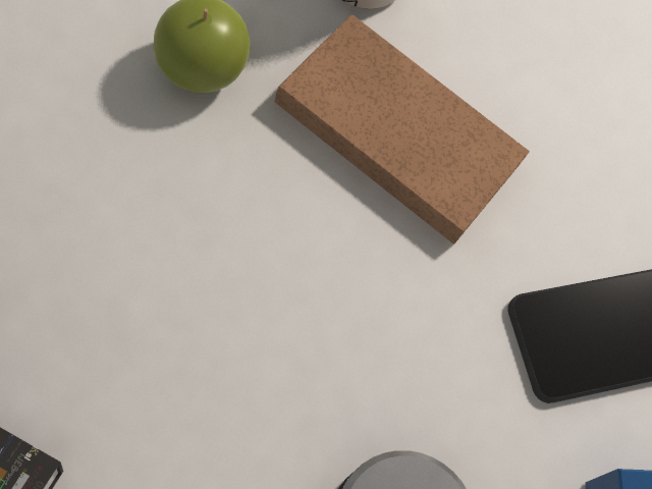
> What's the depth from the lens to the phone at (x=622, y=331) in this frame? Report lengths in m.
around 0.700 m
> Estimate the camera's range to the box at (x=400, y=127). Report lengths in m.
around 0.714 m
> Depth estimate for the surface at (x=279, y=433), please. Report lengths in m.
around 0.642 m
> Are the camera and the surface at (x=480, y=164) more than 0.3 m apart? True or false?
true
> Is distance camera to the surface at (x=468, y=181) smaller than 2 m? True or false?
true
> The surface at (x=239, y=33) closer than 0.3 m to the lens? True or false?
false
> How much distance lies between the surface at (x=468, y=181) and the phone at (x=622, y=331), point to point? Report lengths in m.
around 0.144 m
